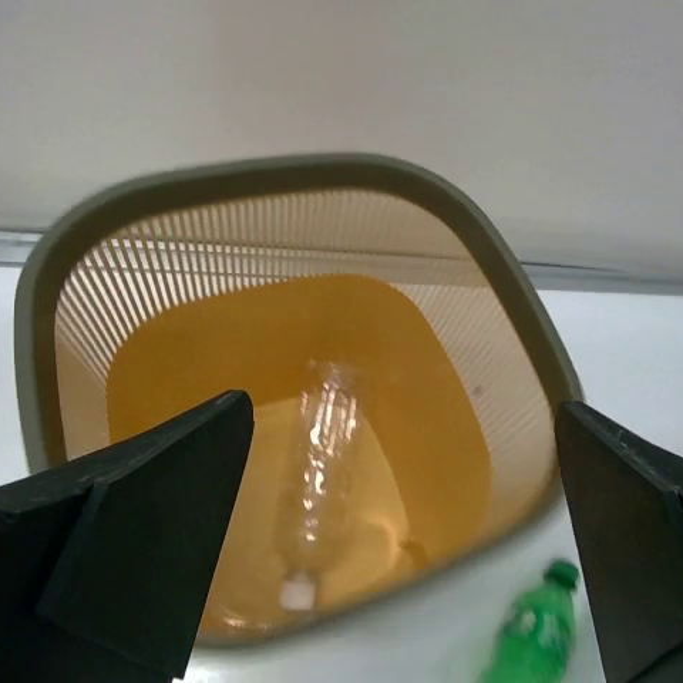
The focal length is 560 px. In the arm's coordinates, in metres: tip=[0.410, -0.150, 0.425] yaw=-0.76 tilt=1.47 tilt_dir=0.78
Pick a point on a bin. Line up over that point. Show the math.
Bin: pixel (498, 278)
Where the gripper would land: (292, 616)
Error right in the image ≈ 0.082 m
Error up in the image ≈ 0.154 m
Image right, in the arm's axes = (cos(yaw), sin(yaw)) = (cos(-0.76), sin(-0.76)) = (0.725, -0.689)
Image up, in the arm's axes = (-sin(yaw), cos(yaw)) = (0.689, 0.725)
Move = error right · image right + error up · image up = 0.082 · (0.725, -0.689) + 0.154 · (0.689, 0.725) = (0.166, 0.055) m
Target = tip + move = (0.410, -0.150) + (0.166, 0.055) = (0.576, -0.095) m
Length of the move = √(0.166² + 0.055²) = 0.175 m
Lined up already (within 0.02 m)? 0.175 ≥ 0.02, so no
